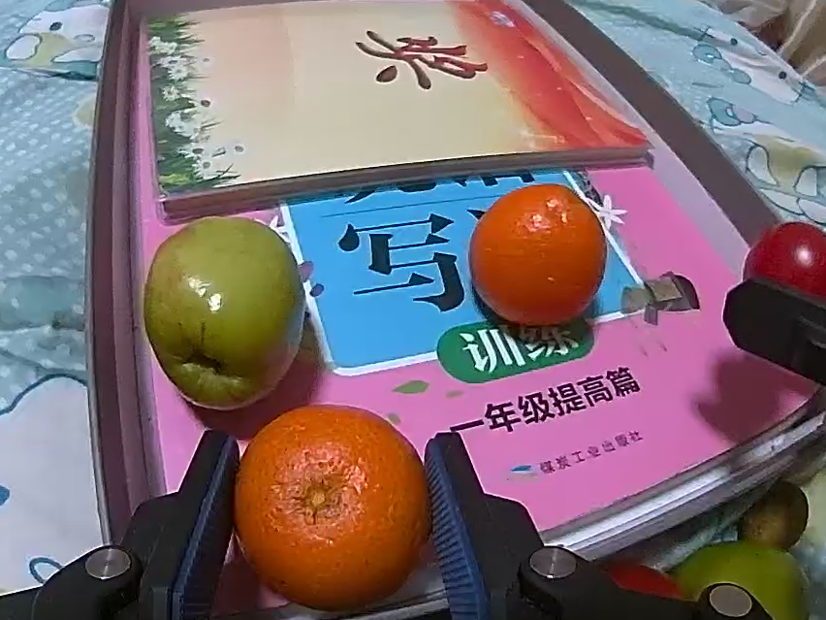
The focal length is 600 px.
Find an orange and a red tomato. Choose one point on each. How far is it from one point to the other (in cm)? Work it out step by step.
Orange: pixel (330, 482), depth ~ 10.1 cm
Red tomato: pixel (793, 255), depth ~ 11.5 cm
Offset in the image plane ~ 12.0 cm
Depth offset = 11.5 - 10.1 = 1.4 cm
Distance = sqrt(offset in the image plane**2 + depth offset**2) = sqrt(12.0**2 + 1.4**2) = 12.1 cm
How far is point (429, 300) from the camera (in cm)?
17.7
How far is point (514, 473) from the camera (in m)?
0.14
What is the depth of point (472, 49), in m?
0.26
